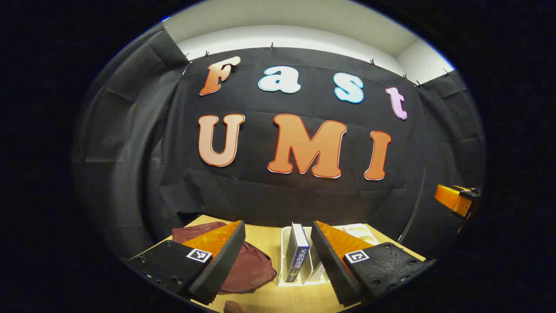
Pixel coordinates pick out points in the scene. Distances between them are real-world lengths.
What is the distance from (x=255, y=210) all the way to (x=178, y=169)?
1.853 ft

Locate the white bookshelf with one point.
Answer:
(284, 261)

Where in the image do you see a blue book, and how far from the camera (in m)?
(299, 254), 0.279 m

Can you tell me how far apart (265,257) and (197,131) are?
32.06 inches

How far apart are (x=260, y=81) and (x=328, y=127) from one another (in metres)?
0.490

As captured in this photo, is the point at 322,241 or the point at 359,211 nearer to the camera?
the point at 322,241

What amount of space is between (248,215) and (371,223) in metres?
0.830

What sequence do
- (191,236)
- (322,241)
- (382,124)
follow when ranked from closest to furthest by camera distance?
(322,241) → (191,236) → (382,124)

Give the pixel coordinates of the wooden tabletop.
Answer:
[260, 300]

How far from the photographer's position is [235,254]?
0.092 metres

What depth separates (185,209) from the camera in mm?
680

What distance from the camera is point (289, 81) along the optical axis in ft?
2.276

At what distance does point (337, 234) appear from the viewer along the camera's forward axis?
0.101 m

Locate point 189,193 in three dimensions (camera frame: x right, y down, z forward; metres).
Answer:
(-0.557, 0.251, 0.730)

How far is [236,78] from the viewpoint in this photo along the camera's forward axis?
2.323ft

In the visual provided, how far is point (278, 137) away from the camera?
69.2 cm

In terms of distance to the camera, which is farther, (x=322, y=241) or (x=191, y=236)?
(x=191, y=236)

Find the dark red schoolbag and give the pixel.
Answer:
(249,265)

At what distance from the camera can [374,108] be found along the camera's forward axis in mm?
642

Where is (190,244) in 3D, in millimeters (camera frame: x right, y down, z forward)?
(-65, 74, 71)

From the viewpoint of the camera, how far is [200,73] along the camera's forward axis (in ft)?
2.349
